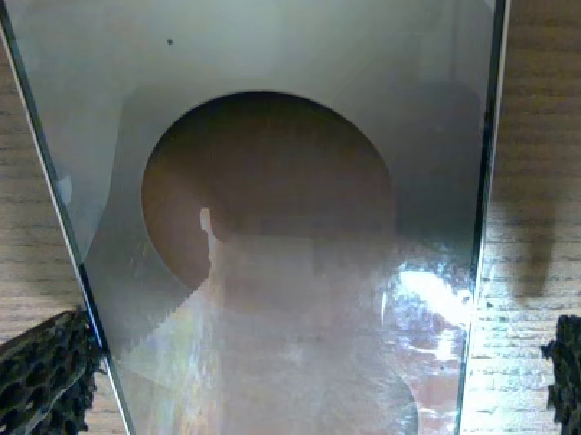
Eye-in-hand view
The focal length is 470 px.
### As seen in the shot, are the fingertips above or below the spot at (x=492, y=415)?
Above.

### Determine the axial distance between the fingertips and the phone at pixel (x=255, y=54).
0.4 inches.

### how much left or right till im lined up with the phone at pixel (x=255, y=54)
Left by 0.5 inches.

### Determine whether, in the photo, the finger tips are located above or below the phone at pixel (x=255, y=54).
Below.

